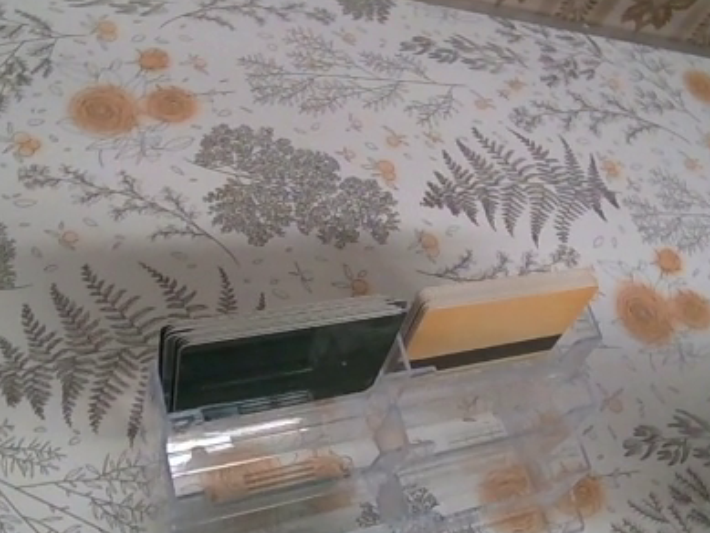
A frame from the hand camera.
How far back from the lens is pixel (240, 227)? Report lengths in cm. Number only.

41.4

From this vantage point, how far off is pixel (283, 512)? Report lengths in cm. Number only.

33.5

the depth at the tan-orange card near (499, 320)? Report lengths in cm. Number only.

29.8

